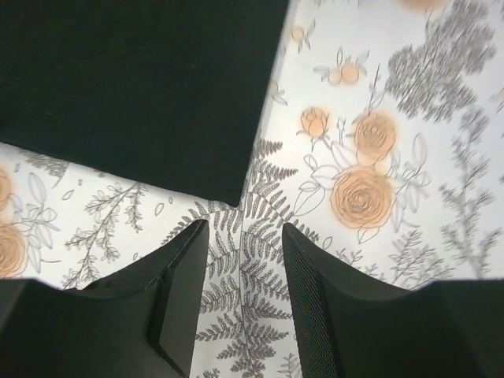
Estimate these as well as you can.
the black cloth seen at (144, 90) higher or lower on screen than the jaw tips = Higher
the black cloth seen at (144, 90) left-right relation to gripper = Left
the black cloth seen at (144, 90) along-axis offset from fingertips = 0.09 m
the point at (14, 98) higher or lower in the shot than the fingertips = Higher
